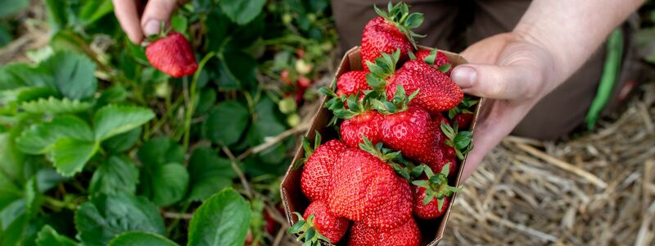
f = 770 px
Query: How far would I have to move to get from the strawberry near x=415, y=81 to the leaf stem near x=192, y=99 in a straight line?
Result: about 27.3 centimeters
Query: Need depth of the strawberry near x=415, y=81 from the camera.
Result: about 42.4 centimeters
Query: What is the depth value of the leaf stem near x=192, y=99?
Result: about 64.4 centimeters
